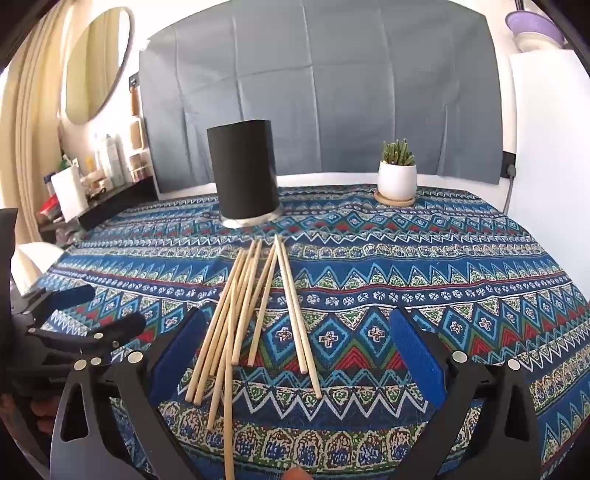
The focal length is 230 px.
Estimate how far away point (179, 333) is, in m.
0.083
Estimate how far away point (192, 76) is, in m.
0.491
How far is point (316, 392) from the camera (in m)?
0.123
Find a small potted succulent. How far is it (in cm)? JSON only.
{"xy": [398, 177], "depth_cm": 35.8}
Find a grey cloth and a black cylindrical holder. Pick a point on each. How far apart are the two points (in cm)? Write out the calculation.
Grey cloth: pixel (343, 77), depth ~ 45.3 cm
Black cylindrical holder: pixel (242, 154), depth ~ 30.8 cm
Difference across the image ~ 35.6 cm
Depth difference = 45.3 - 30.8 = 14.5 cm
Distance = sqrt(difference across the image**2 + depth difference**2) = sqrt(35.6**2 + 14.5**2) = 38.4 cm
